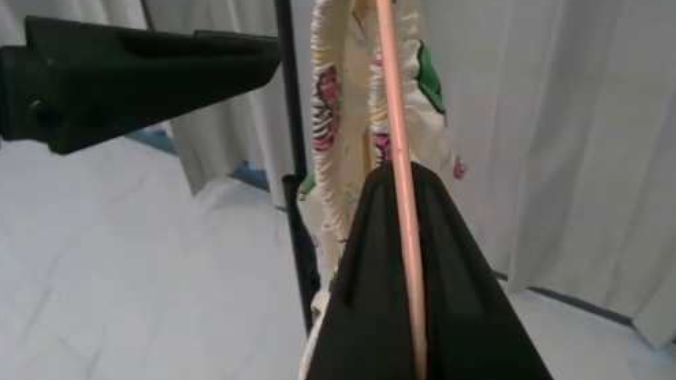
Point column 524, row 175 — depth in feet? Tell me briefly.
4.0 ft or so.
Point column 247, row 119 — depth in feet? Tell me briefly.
6.0 ft or so.
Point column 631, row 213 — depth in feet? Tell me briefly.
3.8 ft or so.
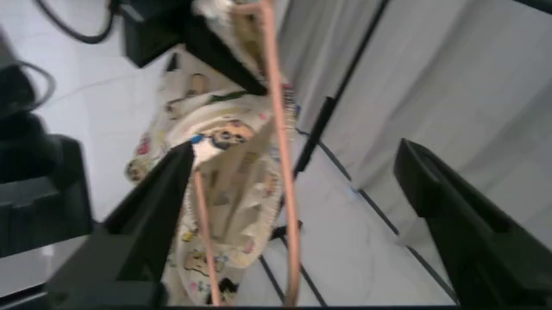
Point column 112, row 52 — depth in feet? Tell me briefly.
6.7 ft or so.
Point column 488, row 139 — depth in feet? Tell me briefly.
3.6 ft or so.
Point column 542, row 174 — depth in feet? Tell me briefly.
3.3 ft or so.
